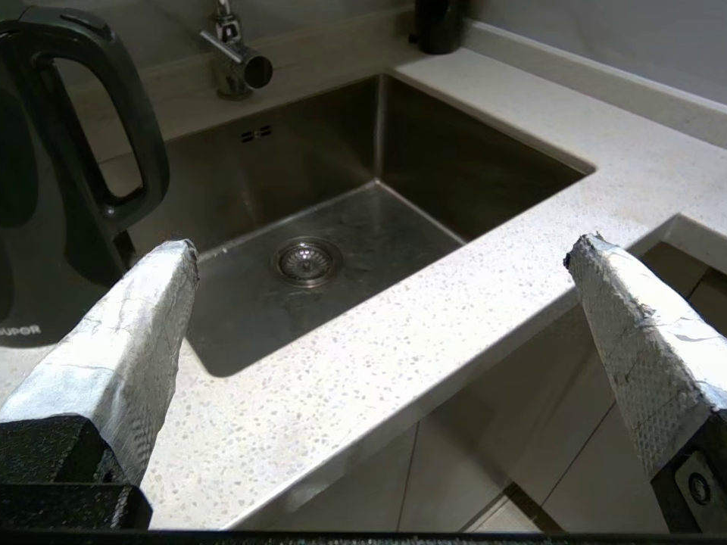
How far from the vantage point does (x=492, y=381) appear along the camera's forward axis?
488mm

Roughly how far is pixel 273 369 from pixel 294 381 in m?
0.020

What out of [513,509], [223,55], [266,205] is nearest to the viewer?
[223,55]

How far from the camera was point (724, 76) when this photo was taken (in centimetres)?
61.8

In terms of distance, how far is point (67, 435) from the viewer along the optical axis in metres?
0.071

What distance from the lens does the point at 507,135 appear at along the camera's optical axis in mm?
683

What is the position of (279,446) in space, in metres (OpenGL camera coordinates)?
(-0.057, -0.118, -0.331)

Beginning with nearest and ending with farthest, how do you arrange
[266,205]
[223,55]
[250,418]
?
[250,418]
[223,55]
[266,205]

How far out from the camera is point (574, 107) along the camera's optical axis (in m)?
0.696

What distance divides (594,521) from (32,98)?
104.1 centimetres

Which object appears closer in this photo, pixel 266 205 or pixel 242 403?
pixel 242 403

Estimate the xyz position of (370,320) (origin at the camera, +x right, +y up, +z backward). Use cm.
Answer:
(0.6, -4.0, -41.9)

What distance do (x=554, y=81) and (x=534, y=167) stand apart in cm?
19.1

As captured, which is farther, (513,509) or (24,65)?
(513,509)

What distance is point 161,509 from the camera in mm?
296

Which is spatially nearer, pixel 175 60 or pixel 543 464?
pixel 175 60

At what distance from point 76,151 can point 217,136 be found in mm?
378

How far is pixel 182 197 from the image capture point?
70.0 cm

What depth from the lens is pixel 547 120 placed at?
66.6 cm

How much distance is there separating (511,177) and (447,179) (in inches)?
4.98

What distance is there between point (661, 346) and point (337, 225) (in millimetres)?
787

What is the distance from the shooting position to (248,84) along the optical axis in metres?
0.660

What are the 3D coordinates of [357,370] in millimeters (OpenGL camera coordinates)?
(-5, -76, -381)
